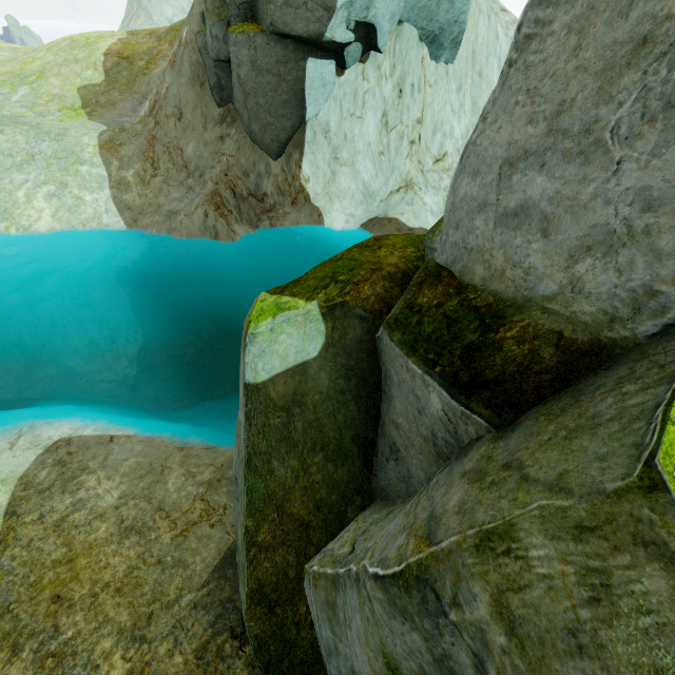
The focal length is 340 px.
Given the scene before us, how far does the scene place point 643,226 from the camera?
8.00 ft

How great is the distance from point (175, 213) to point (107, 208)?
13.3ft

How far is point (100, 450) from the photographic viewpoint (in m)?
8.70

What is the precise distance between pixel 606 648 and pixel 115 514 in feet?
29.8

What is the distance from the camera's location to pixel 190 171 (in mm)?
18578

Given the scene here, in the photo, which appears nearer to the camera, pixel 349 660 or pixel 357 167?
pixel 349 660

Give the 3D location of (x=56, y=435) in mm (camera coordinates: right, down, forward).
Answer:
(-7528, 2613, 9039)

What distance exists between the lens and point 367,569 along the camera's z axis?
2.72m

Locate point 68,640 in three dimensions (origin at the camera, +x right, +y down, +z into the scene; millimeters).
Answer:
(-4822, 5426, 6039)

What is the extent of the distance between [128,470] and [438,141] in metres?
21.8

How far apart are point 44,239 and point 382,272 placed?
20.0 meters

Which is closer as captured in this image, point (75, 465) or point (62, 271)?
point (75, 465)

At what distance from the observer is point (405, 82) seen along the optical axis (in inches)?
703

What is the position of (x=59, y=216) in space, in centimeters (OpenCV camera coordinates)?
(-1445, -628, 1755)

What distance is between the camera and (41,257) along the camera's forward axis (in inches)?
663

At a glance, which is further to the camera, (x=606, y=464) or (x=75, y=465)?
(x=75, y=465)

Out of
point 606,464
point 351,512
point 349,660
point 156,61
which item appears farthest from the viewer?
point 156,61

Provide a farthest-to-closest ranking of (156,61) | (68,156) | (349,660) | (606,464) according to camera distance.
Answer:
(156,61), (68,156), (349,660), (606,464)

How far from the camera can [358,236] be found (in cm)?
1938

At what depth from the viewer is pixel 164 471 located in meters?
8.36

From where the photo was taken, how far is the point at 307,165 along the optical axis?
18953 millimetres

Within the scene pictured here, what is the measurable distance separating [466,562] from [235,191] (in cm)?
1938

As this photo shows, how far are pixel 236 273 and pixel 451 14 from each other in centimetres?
1646
